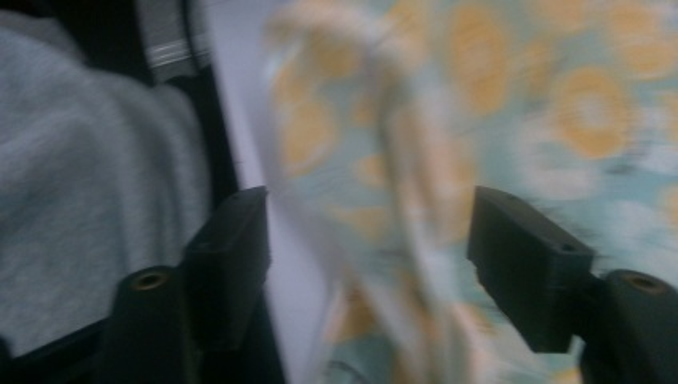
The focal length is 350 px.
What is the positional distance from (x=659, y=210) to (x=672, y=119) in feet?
0.20

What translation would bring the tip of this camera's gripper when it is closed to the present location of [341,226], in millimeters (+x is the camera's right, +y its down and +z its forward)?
(-7, 11, 59)

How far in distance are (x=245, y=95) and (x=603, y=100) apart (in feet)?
0.70

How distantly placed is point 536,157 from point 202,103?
200 millimetres

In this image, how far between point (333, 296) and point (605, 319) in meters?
0.12

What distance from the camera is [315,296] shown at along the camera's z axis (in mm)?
166

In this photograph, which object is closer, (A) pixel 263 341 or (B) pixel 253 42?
(A) pixel 263 341

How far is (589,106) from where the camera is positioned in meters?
0.20

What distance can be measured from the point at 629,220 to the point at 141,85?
0.29 metres

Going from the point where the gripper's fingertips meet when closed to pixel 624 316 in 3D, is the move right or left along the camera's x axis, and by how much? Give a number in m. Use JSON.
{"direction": "right", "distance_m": 0.037}

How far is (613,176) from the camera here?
0.18m

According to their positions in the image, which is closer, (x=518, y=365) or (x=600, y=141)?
(x=518, y=365)

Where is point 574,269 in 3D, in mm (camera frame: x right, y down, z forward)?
(46, 15, 67)

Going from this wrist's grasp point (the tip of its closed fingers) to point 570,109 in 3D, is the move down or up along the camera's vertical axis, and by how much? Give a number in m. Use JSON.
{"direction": "up", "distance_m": 0.053}

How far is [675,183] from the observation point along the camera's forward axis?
17.8cm

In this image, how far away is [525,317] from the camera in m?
0.08

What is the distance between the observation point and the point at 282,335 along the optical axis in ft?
0.52

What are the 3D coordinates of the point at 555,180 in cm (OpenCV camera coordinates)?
(11.4, -0.6, 18.2)

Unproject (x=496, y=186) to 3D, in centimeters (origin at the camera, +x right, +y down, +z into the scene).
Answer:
(8.3, -0.3, 18.1)

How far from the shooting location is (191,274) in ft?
0.23

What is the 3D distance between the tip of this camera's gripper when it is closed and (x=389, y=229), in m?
0.06

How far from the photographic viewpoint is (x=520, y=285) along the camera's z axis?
7.7cm

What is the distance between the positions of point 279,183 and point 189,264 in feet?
0.41

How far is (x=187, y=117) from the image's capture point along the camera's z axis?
21.5 cm
